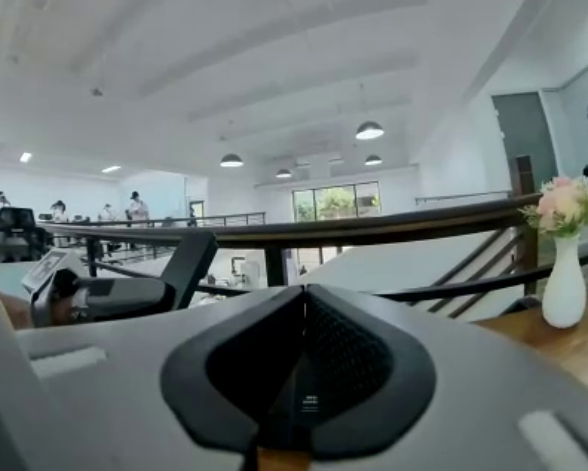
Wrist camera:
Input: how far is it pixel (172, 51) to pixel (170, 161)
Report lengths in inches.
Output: 120.7
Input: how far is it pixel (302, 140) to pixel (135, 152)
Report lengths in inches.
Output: 185.1
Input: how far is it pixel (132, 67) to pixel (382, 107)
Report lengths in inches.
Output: 237.9
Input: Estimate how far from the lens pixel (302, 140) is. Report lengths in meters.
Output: 6.256
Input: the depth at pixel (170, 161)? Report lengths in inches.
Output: 218.8
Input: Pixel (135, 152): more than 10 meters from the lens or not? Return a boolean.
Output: false
